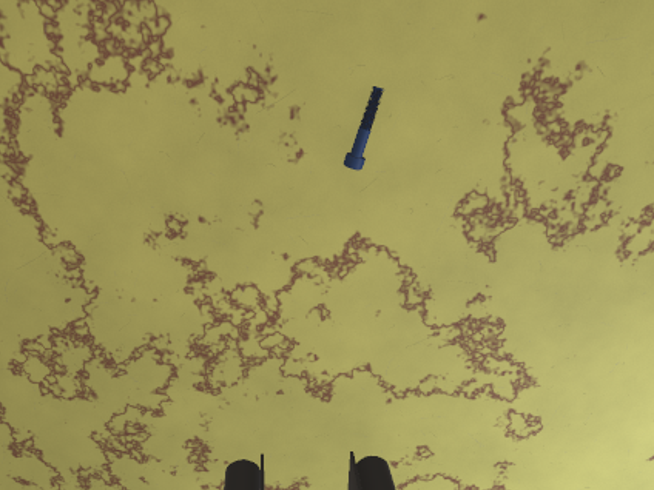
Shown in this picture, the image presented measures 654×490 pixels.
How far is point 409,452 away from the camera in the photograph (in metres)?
0.306

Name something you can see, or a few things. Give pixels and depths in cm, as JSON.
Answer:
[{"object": "bolt", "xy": [363, 131], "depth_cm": 21.2}]

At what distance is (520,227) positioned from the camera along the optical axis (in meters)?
0.247

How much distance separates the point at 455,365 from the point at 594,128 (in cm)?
14.4

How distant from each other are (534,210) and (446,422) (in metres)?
0.141

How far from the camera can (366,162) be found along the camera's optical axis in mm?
226

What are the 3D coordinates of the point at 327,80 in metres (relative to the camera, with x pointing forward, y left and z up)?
(0.208, 0.000, 0.075)

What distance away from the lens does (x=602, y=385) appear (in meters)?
0.294

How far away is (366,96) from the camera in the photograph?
21.3 cm

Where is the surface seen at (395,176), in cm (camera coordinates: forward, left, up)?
(23.0, -3.3, 3.4)

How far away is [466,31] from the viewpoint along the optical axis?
206mm

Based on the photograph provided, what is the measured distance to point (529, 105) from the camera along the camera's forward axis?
22.2cm

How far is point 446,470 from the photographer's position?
314 millimetres

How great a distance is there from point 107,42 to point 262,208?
10.4cm
